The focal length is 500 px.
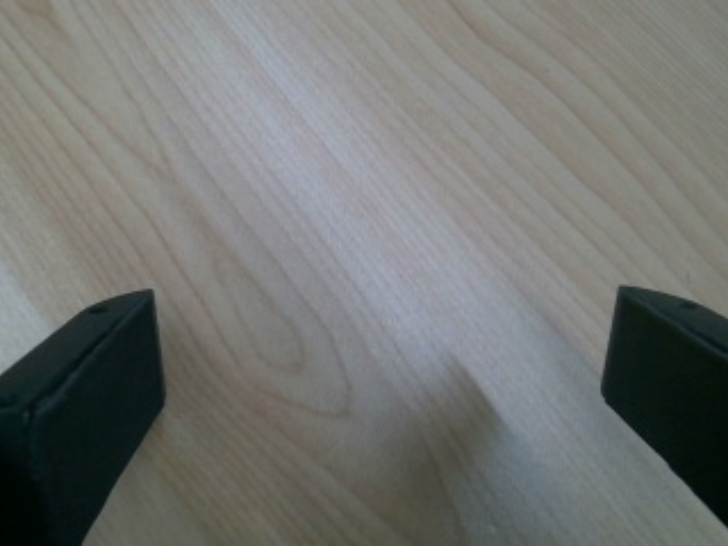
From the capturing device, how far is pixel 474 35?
15.7cm

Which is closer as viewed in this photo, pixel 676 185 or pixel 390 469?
pixel 390 469

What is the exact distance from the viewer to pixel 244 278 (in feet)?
0.36

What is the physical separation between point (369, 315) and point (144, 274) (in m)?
0.05

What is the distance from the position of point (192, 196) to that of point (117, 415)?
0.06 m

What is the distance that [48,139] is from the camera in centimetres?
10.7

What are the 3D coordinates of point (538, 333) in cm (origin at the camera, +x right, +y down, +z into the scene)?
(4.3, 1.5, 12.6)

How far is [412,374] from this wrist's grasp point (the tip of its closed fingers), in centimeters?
1.9

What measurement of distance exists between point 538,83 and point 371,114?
6.0 centimetres

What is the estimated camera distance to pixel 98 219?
10.4 cm

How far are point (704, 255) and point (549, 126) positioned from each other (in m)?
0.06

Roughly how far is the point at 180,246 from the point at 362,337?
45 mm

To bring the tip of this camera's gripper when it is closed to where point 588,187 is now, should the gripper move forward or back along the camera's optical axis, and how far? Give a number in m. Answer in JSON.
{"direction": "forward", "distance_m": 0.035}

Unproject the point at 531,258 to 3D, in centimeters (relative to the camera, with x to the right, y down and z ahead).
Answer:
(4.4, -0.4, 13.3)

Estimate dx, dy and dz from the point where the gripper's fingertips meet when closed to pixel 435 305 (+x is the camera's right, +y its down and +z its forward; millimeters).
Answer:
(15, 2, 8)

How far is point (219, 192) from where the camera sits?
0.11 m

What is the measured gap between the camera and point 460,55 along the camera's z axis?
15.2 cm

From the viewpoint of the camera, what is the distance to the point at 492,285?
127 mm

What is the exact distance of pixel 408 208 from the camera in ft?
0.42

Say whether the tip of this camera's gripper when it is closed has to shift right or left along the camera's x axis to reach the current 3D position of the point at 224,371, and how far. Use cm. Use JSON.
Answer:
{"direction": "left", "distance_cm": 3.1}

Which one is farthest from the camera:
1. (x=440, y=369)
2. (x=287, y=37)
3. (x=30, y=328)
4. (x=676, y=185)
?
(x=676, y=185)

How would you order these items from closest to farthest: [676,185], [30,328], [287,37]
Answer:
[30,328], [287,37], [676,185]

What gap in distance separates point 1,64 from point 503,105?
0.435 ft

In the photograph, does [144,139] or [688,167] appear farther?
[688,167]

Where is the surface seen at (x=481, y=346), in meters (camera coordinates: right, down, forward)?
(0.028, 0.018, 0.120)

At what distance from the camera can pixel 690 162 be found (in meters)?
0.16

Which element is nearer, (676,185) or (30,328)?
(30,328)
